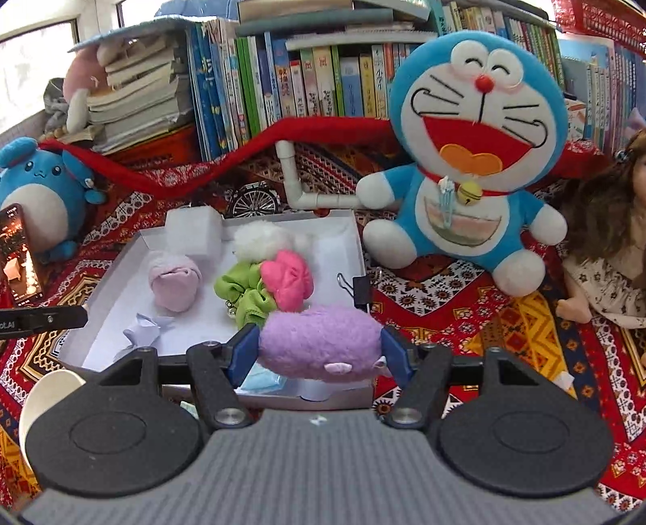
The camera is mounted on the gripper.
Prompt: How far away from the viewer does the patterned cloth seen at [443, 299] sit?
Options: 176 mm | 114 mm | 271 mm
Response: 271 mm

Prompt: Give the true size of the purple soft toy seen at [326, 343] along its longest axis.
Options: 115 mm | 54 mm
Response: 54 mm

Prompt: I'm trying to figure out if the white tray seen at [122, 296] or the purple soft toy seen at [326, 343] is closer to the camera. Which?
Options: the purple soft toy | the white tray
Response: the purple soft toy

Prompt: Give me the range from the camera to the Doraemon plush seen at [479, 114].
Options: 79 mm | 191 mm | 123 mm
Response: 191 mm

